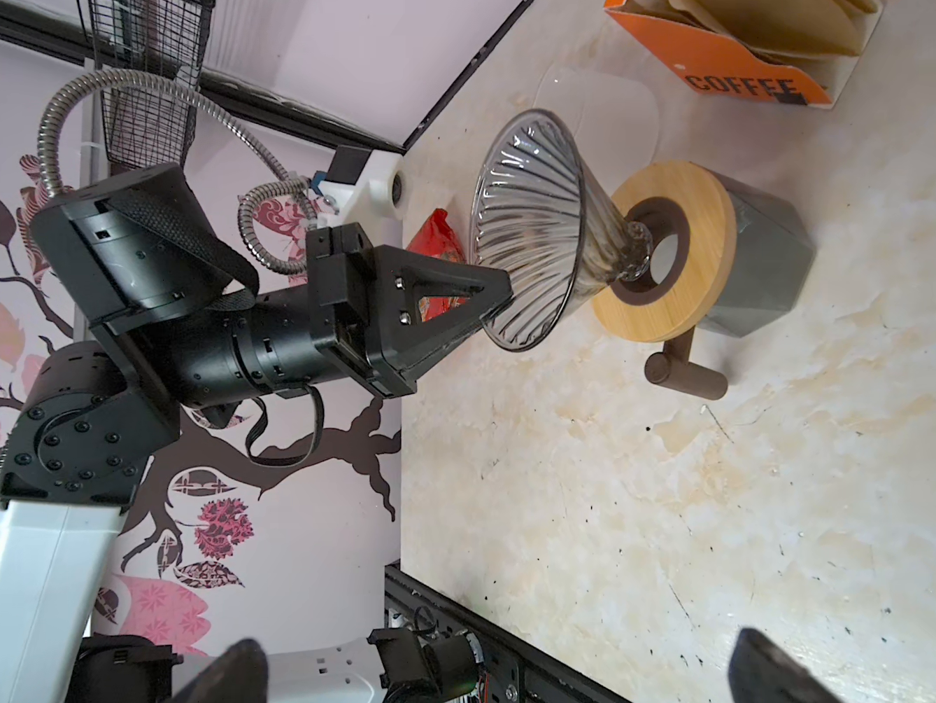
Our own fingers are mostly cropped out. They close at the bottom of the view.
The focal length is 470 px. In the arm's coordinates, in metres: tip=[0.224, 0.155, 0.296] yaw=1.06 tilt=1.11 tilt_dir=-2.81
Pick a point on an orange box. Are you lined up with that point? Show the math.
Orange box: at (708, 59)
Spot straight below the gripper: (933, 543)
Gap right in the picture ≈ -0.061 m
Gap up in the picture ≈ 0.289 m
Picture right, in the arm's axes = (cos(yaw), sin(yaw)) = (cos(1.06), sin(1.06)) = (0.489, 0.872)
Picture up, in the arm's axes = (-sin(yaw), cos(yaw)) = (-0.872, 0.489)
Move = gap right × picture right + gap up × picture up = -0.061 × (0.489, 0.872) + 0.289 × (-0.872, 0.489) = (-0.282, 0.088) m
Goal = tip + move = (0.224, 0.155) + (-0.282, 0.088) = (-0.058, 0.243) m
Distance to move = √((-0.282)² + 0.088²) = 0.295 m
Lined up (within 0.02 m)? 0.295 ≥ 0.02, so no
